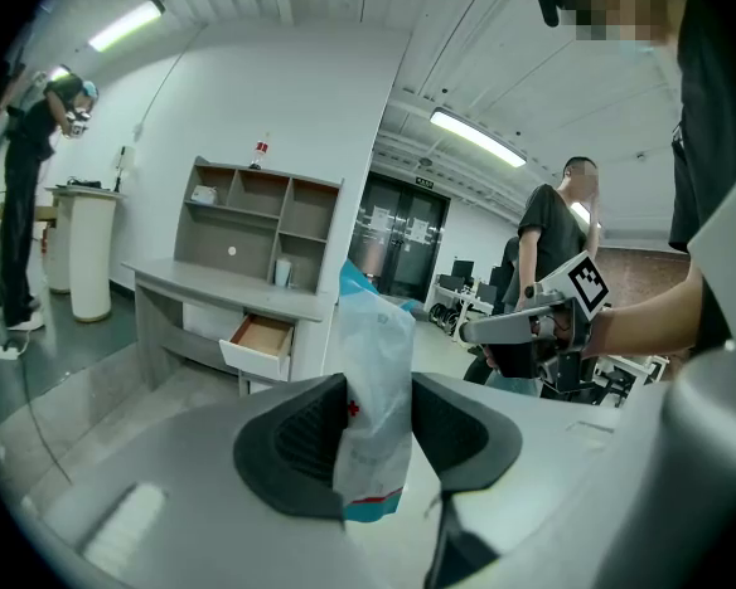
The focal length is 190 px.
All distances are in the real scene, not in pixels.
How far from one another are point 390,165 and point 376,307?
146.68 inches

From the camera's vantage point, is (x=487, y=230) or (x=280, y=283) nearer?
(x=280, y=283)

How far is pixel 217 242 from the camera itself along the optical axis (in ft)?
3.074

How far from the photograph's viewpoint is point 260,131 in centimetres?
82.3

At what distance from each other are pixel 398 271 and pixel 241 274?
3.301 metres

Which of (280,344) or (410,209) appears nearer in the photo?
(280,344)

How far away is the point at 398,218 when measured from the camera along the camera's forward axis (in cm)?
369.9

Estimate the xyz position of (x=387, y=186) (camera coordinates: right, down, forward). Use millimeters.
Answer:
(387, -2213, 3534)

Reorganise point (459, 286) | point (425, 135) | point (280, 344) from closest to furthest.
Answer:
point (280, 344) → point (425, 135) → point (459, 286)

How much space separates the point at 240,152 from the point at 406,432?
1.414 metres

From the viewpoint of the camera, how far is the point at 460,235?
3759mm

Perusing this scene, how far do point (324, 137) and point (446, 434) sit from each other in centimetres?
128.8

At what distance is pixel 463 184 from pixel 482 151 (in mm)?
1209

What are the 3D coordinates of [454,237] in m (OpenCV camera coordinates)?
(1.867, -1.237, 3.759)

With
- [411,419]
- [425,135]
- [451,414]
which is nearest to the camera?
[451,414]

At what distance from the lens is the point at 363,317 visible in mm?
97

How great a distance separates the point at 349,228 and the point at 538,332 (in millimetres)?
996

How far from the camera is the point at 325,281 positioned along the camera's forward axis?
3.488 feet

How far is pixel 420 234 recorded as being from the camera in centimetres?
382.1

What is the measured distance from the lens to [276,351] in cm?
64.7

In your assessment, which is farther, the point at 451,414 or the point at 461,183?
the point at 461,183

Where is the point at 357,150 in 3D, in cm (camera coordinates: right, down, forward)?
(-7.0, -82.7, 92.2)

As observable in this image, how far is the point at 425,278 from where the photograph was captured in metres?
4.024
